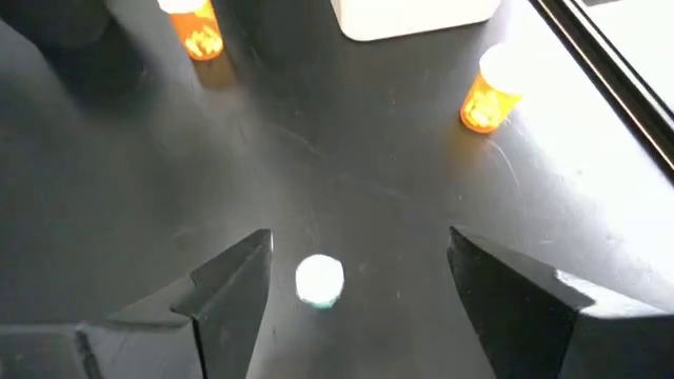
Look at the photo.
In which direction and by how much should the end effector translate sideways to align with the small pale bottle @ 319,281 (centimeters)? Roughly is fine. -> Should be 2 centimeters left.
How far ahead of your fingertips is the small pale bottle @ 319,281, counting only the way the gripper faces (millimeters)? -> Around 71 millimeters forward.
